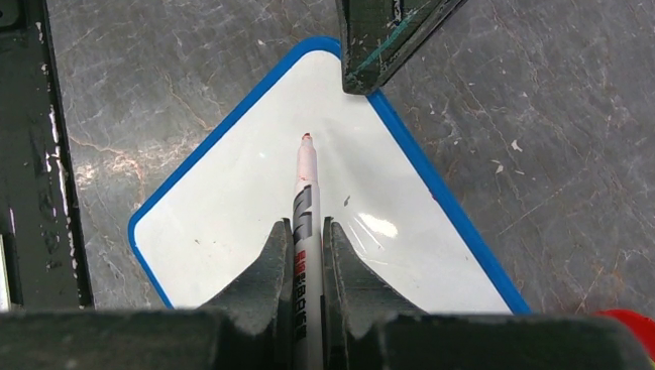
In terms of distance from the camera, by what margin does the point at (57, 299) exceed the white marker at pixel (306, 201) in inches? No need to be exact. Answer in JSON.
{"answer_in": 6}

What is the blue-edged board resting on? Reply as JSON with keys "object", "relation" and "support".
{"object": "white board with blue edge", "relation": "on", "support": "grey marble-patterned surface"}

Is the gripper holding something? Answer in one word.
Yes

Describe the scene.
A dark gripper holds a marker with a white and pink body and a red tip above a white board with a blue border. The board lies on a grey, marble-patterned surface. Dark, scuffed objects are at the left and top, and part of something red is at the lower right.

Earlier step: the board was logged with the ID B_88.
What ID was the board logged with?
The board was logged with the ID B_88.

